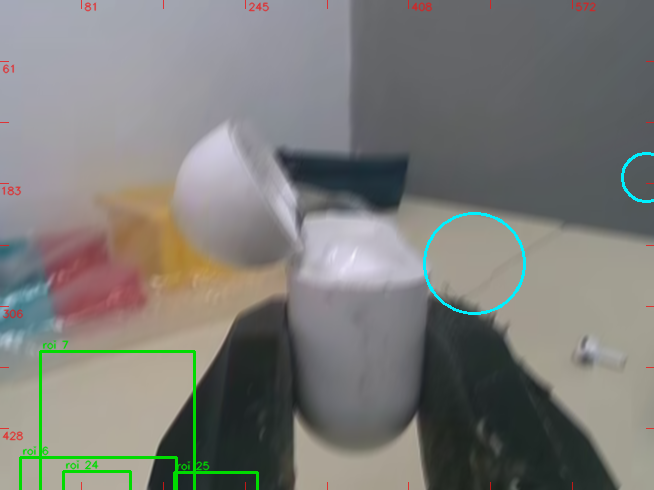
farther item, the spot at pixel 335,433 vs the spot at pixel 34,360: the spot at pixel 34,360
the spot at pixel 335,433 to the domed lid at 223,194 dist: 4 centimeters
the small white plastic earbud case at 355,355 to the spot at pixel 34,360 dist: 38 centimeters
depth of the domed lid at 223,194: 8 centimeters
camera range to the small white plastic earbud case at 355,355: 8 centimeters
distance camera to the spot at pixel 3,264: 46 centimeters
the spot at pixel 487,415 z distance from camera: 6 centimeters
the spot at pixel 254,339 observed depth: 8 centimeters
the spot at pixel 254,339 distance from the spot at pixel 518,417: 4 centimeters
